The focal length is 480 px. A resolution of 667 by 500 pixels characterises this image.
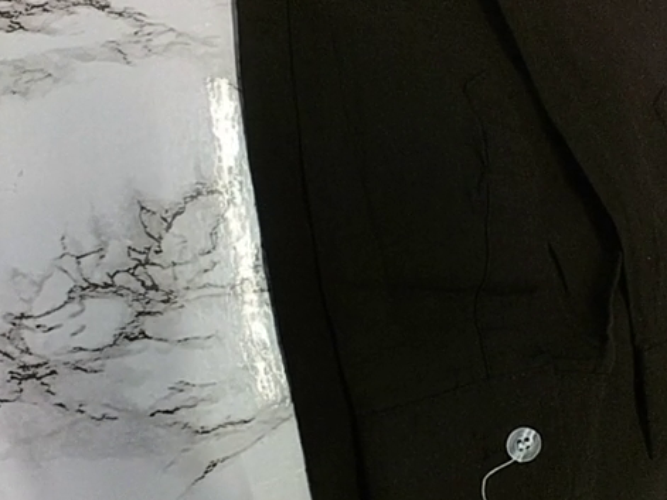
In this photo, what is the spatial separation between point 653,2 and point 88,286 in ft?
1.01

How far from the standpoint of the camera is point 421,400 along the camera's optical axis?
0.14 m

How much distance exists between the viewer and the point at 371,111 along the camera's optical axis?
14.6 cm

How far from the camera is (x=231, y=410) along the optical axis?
0.13 metres

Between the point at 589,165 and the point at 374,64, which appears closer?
the point at 374,64

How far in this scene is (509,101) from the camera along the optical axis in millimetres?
166

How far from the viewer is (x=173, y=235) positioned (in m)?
0.13

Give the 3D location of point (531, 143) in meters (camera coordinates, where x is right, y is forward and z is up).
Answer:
(0.074, 0.166, 0.041)

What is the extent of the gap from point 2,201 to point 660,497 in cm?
28.1

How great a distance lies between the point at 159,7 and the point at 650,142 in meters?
0.21

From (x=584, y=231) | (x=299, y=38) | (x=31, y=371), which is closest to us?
(x=31, y=371)

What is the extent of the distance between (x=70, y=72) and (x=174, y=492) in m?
0.13

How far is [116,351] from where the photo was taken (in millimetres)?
122

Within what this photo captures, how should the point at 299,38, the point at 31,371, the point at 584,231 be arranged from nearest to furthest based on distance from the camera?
the point at 31,371
the point at 299,38
the point at 584,231

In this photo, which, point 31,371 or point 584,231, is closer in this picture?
point 31,371

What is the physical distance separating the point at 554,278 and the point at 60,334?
0.16m

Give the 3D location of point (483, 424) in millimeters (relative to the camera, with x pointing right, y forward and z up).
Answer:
(47, 140, -55)

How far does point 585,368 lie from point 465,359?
0.05m

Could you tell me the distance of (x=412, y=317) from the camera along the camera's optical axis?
0.470 feet

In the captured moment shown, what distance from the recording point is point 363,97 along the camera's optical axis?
146 millimetres

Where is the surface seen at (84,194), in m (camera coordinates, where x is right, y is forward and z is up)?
(-0.071, 0.124, 0.017)

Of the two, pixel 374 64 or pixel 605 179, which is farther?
pixel 605 179

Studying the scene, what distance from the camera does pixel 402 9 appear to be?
155 mm
